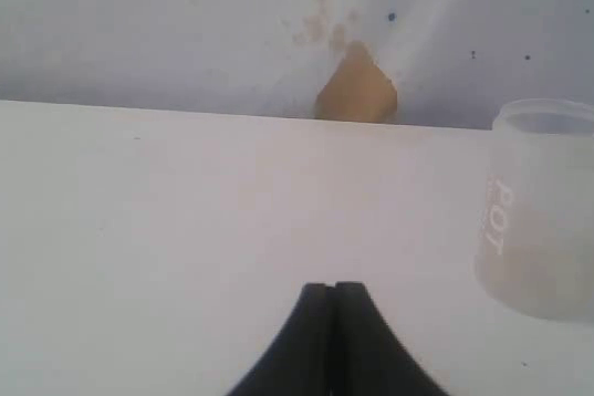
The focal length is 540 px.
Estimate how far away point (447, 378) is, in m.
0.332
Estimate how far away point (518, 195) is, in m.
0.363
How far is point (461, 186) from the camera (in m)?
0.547
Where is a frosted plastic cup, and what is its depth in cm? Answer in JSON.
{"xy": [565, 156], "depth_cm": 33.8}
